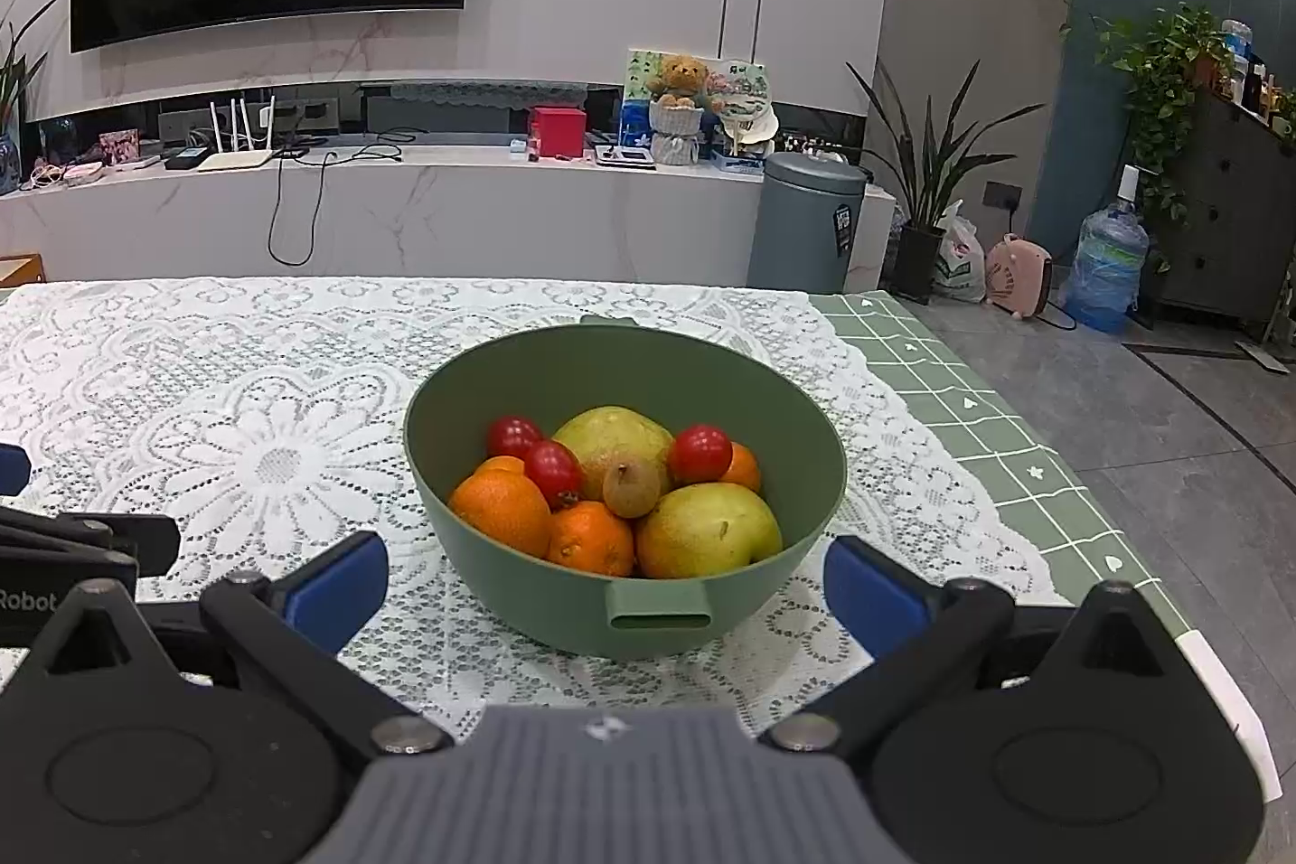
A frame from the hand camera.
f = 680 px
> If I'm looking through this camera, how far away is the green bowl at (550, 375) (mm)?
371
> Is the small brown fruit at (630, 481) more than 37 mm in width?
no
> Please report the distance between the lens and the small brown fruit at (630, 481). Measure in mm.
292
